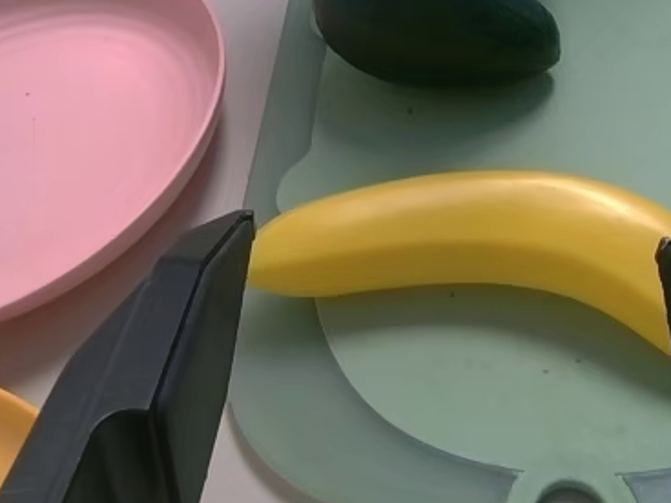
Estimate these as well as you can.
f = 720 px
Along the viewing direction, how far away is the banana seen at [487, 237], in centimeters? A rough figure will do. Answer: I'd say 19 cm.
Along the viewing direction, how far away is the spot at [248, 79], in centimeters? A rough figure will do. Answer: I'd say 30 cm.
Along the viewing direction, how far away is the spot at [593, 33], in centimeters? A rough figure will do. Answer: I'd say 27 cm.
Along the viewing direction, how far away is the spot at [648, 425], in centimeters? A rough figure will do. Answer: I'd say 18 cm.
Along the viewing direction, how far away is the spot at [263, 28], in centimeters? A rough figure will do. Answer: I'd say 32 cm.
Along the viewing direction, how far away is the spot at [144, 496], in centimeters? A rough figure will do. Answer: I'd say 9 cm.
